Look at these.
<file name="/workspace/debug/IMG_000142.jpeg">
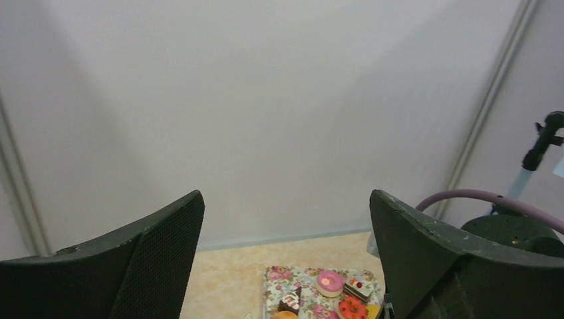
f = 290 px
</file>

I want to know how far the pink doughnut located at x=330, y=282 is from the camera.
Roughly 70.0 centimetres.
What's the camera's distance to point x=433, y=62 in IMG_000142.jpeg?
Roughly 77.0 centimetres.
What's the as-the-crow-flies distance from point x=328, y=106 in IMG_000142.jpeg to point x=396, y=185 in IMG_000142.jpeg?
Roughly 39.5 centimetres.
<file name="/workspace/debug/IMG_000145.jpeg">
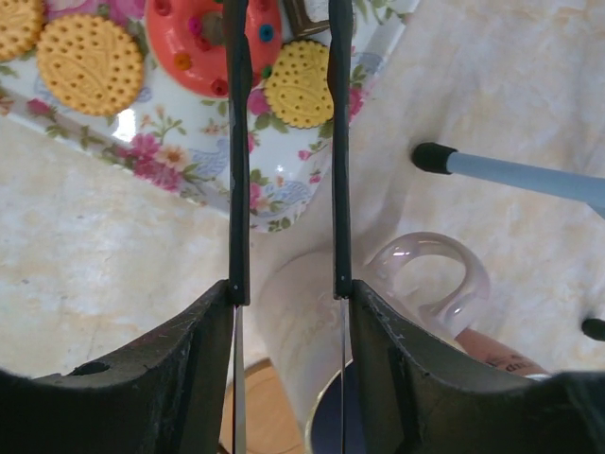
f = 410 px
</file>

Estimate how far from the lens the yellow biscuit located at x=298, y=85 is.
Roughly 23.6 centimetres.
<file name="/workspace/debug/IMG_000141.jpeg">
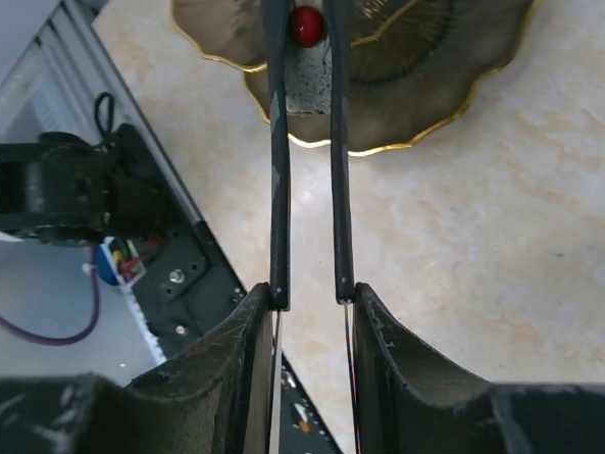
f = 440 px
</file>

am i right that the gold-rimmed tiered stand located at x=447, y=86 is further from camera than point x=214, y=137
No.
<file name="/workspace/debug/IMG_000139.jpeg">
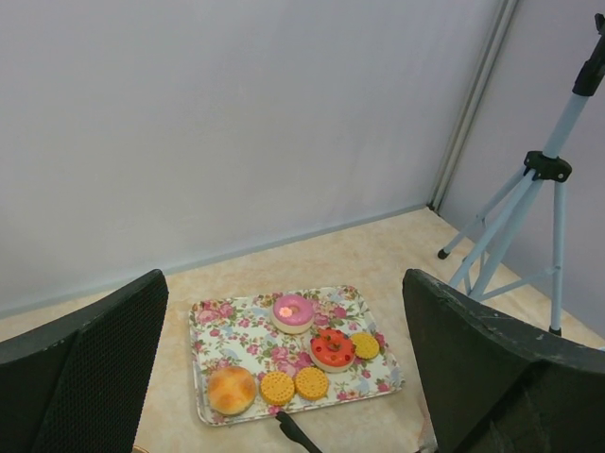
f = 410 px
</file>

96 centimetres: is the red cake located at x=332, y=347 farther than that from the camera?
No.
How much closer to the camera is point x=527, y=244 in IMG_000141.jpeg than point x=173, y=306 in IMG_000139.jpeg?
36.5 centimetres.
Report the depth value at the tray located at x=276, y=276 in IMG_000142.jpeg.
Roughly 73.6 centimetres.
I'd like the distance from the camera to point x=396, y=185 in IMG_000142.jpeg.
Roughly 94.6 centimetres.
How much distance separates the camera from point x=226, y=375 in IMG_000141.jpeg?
Roughly 7.6 centimetres.
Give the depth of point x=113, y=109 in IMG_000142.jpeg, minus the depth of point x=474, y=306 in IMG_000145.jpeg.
39.1 centimetres.
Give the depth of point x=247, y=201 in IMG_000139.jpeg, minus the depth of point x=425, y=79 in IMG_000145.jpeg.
50.3 centimetres.
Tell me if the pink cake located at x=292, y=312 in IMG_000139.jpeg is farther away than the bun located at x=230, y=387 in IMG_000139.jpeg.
Yes.
